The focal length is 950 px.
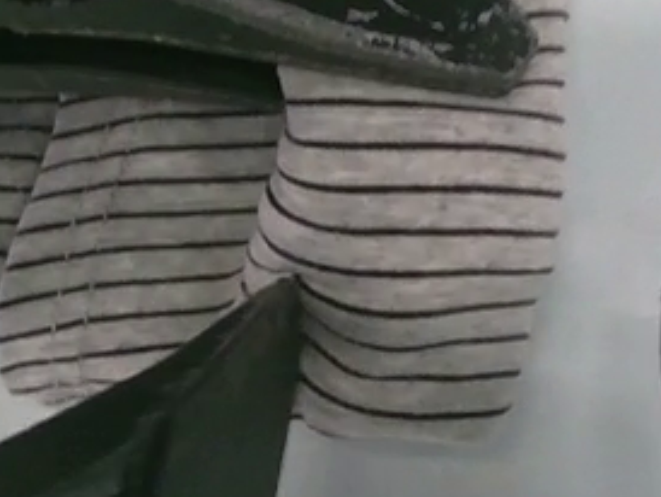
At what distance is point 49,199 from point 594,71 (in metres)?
0.107

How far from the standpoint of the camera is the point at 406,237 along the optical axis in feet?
0.487

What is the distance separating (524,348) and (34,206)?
0.318 ft

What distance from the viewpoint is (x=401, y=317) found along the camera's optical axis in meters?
0.154

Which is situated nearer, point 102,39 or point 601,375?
point 102,39

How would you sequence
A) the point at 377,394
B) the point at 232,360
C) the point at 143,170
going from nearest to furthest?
1. the point at 232,360
2. the point at 377,394
3. the point at 143,170

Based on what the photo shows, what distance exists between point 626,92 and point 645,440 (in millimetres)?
65

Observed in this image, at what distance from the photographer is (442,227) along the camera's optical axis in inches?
5.89

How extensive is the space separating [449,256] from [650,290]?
44mm

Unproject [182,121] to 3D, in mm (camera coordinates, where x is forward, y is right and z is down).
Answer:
(182, -27, -24)

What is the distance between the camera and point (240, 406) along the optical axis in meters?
0.120

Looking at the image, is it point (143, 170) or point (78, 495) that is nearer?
point (78, 495)

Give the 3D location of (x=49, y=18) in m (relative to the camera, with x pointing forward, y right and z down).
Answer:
(0.106, -0.030, -0.025)

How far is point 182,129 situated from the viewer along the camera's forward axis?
18.2 cm

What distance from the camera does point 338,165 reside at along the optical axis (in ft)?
0.473

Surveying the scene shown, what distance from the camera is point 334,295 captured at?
15.4 cm

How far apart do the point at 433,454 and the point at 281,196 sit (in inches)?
2.60

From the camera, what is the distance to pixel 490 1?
14.7 cm

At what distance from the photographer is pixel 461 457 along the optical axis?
18.3cm

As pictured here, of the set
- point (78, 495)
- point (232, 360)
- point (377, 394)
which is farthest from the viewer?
point (377, 394)

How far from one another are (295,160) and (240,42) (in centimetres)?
2.7

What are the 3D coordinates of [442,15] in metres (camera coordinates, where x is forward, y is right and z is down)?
(0.140, 0.017, -0.036)
